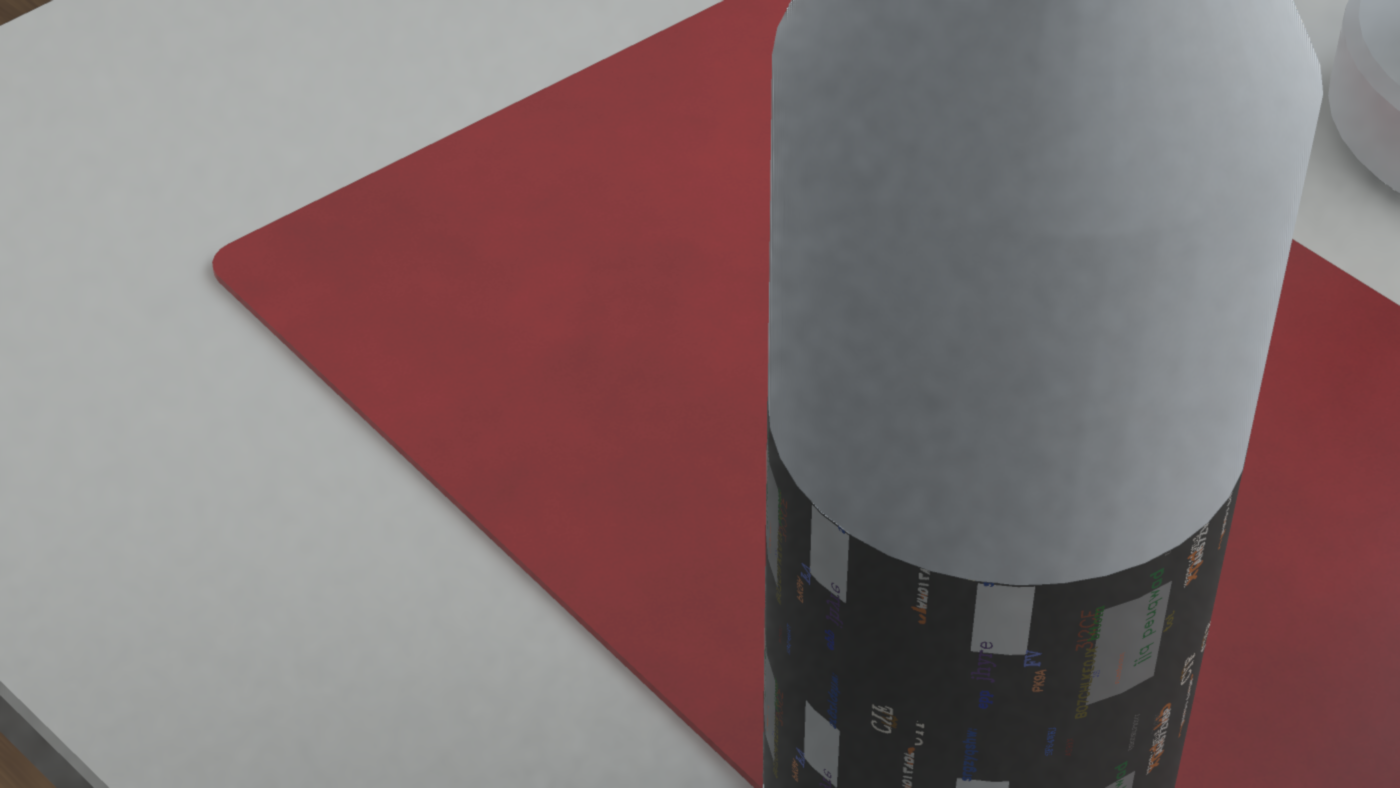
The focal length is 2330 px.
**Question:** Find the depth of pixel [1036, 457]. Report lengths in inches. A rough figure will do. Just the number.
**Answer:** 15

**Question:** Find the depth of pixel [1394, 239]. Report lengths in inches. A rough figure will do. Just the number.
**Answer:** 28

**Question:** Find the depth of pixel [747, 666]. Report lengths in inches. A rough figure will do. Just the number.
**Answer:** 23

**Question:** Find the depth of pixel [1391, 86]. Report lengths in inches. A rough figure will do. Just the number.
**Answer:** 28

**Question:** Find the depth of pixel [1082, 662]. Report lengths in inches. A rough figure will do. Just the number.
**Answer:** 16

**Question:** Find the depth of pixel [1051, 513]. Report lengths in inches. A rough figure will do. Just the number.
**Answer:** 15

